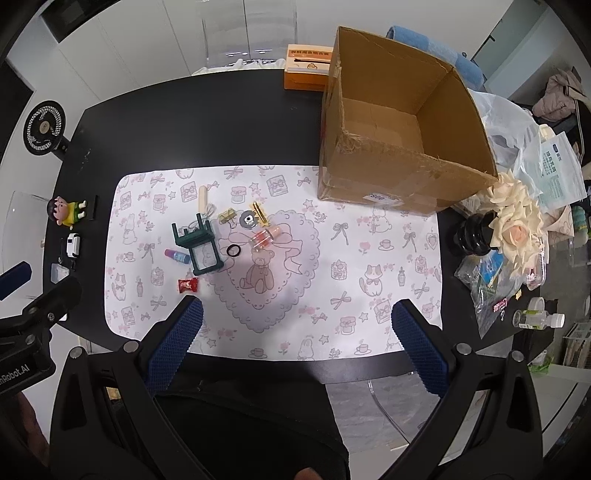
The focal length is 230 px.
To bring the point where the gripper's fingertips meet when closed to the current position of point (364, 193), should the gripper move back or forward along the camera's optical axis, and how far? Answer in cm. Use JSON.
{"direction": "forward", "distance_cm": 24.3}

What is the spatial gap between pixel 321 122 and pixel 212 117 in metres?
0.263

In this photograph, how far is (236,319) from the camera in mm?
402

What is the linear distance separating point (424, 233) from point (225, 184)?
17.46 inches

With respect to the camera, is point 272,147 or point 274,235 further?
point 272,147

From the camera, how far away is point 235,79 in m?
0.506

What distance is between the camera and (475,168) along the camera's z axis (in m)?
0.301

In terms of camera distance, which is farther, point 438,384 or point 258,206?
point 258,206

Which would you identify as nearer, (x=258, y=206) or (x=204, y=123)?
(x=258, y=206)

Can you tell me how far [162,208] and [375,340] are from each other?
0.525m

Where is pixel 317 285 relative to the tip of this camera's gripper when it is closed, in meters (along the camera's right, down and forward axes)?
(0.039, 0.060, 0.291)

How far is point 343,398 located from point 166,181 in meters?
1.334

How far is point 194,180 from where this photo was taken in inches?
17.61

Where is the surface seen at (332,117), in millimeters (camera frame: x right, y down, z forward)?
(53, -170, 301)

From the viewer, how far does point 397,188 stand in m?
0.326

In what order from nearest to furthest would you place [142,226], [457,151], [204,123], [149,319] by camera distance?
[457,151]
[149,319]
[142,226]
[204,123]

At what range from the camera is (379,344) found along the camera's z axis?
402mm

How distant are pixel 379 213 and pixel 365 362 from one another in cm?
31.1

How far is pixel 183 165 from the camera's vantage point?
45.3cm

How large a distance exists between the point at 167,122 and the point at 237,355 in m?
0.580

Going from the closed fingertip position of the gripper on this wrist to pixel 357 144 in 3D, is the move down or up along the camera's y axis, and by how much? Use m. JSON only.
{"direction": "up", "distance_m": 0.140}

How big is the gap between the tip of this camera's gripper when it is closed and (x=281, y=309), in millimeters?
301

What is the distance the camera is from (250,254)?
1.396ft

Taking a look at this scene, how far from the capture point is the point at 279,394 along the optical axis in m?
0.348

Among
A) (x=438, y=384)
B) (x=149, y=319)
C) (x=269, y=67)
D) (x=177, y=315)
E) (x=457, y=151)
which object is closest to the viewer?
(x=438, y=384)

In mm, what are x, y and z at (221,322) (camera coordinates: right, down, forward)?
(-143, 171, 399)

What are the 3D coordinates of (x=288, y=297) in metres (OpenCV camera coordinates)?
(-0.014, 0.119, 0.414)
